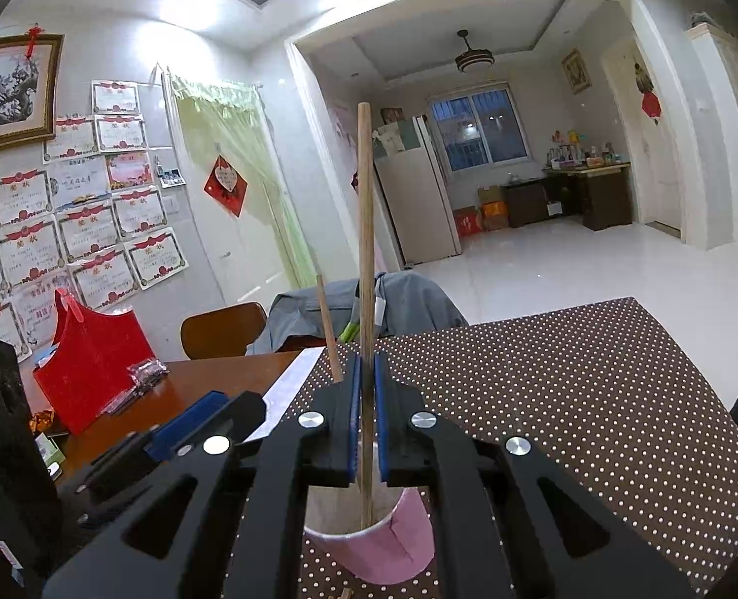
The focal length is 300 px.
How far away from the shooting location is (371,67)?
286.8 cm

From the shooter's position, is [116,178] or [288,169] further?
[288,169]

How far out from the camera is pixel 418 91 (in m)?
3.710

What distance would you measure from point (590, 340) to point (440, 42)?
3824mm

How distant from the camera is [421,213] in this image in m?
3.480

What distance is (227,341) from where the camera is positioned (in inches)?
35.27

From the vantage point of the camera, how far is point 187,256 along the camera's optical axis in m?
1.212

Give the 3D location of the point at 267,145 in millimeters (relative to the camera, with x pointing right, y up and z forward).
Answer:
(-745, 1120, 1942)

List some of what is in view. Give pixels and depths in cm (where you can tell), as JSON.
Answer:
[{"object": "wooden chair", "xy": [223, 328], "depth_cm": 90.5}, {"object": "red bag", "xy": [90, 365]}, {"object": "pink cup", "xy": [381, 547]}, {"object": "dotted brown cloth", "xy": [563, 399], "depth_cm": 28.7}]

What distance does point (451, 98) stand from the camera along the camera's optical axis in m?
3.697

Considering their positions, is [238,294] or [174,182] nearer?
[174,182]

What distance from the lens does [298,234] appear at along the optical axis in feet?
7.126

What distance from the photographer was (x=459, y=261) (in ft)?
10.951

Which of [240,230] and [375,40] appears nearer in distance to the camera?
[240,230]

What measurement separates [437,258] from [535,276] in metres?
1.463

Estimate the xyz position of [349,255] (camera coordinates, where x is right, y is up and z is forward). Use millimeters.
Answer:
(-146, 328, 2252)

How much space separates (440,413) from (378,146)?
138.08 inches

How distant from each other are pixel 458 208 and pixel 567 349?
14.525 ft
